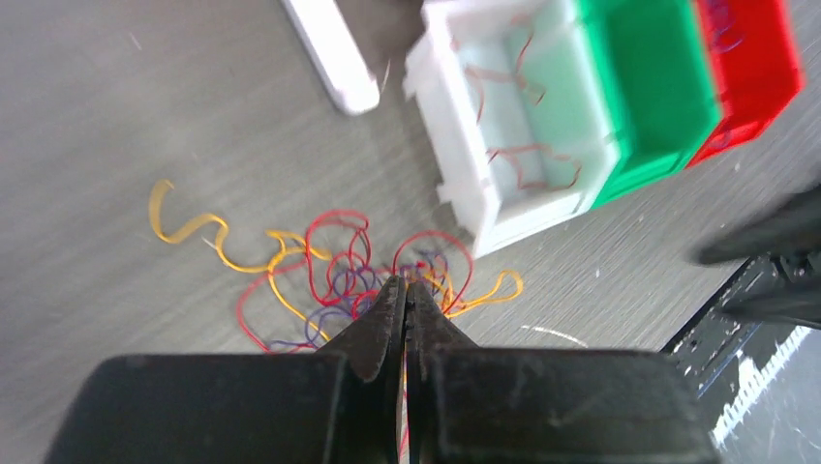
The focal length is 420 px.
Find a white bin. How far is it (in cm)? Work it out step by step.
Location: (480, 31)
Edge pixels: (430, 136), (599, 81)
Apparent span = √((599 - 430)² + (136 - 81)²) = 178 px
True span ≈ 13.3 cm
Depth = focal length · true span / apparent span = 420 · 13.3 / 178 = 31.4 cm
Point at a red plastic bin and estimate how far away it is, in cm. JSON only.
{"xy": [747, 31], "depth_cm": 40.9}
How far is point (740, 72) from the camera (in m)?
0.425
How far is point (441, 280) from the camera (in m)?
0.353
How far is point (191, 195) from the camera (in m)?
0.291
